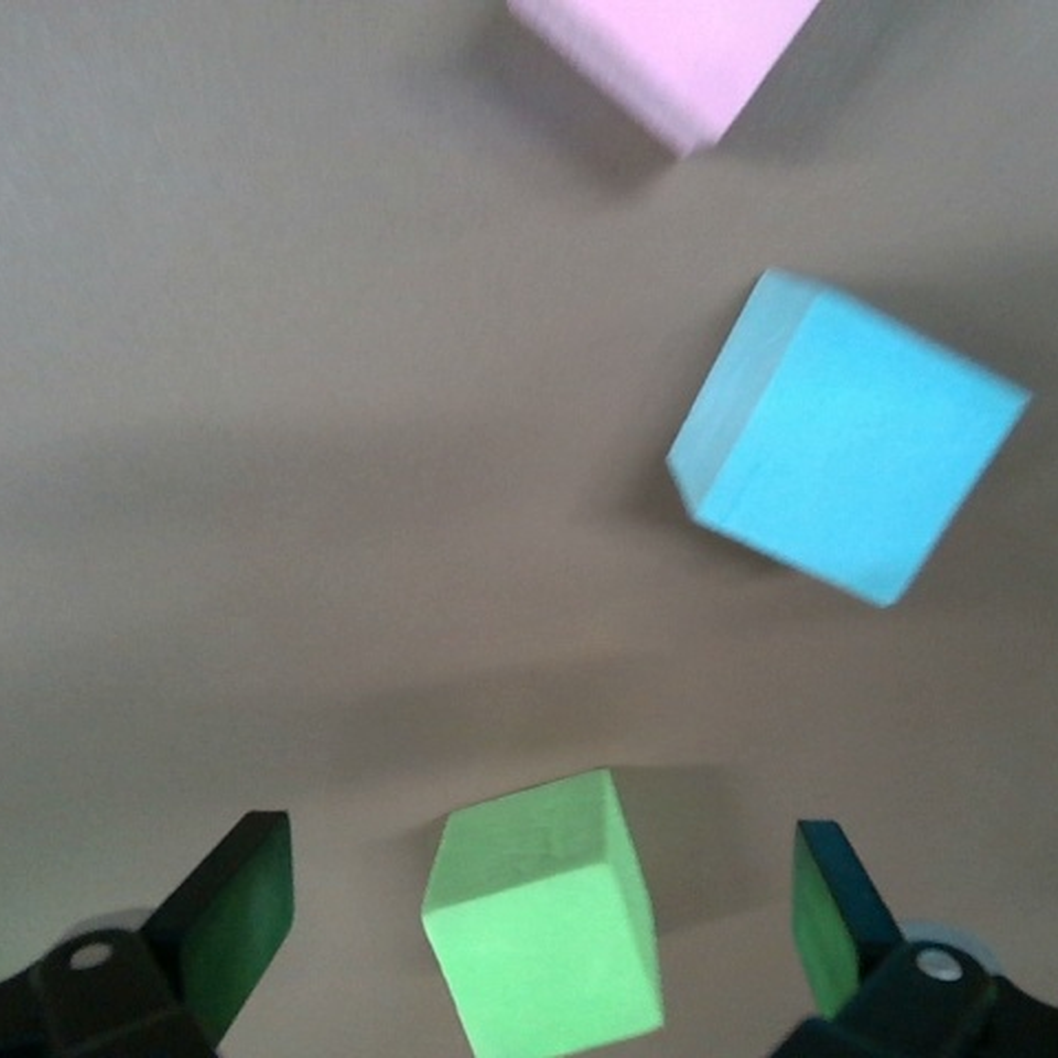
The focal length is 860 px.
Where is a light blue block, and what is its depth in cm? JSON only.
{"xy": [838, 439], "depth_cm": 19.9}
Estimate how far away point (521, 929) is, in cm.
24.3
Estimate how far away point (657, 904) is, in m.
0.321
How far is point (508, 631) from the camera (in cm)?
28.1
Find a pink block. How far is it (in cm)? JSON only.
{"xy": [682, 65], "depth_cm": 17.1}
